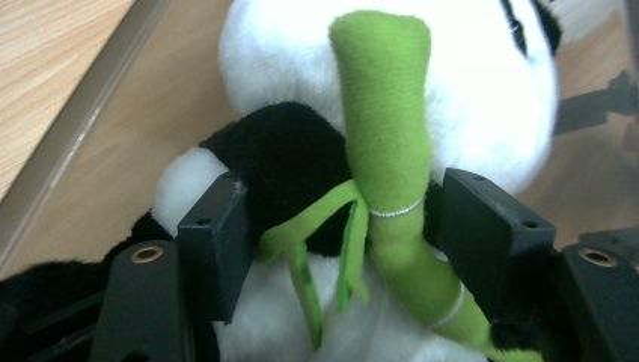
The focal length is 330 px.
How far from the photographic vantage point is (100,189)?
206 millimetres

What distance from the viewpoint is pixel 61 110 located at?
223 millimetres

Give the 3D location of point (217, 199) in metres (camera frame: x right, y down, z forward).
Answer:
(-0.024, 0.004, 0.078)

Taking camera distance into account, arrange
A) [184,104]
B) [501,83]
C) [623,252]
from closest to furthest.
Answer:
[501,83], [623,252], [184,104]

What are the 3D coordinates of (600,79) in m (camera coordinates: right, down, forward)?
(0.232, -0.085, 0.268)

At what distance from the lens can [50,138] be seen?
0.708ft

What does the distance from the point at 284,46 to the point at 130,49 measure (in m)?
0.20

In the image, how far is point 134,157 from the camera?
0.21m

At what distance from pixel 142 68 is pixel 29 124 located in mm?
81

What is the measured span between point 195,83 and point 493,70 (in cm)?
20.0

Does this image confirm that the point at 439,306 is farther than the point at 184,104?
No

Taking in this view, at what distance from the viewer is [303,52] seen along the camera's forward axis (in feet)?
0.32

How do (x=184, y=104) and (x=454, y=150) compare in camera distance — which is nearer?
(x=454, y=150)

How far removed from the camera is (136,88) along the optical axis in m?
0.23

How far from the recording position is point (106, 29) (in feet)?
0.82

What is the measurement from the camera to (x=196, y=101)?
0.765ft

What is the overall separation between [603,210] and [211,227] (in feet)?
0.89

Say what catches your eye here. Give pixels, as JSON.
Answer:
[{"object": "panda", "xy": [392, 106]}]
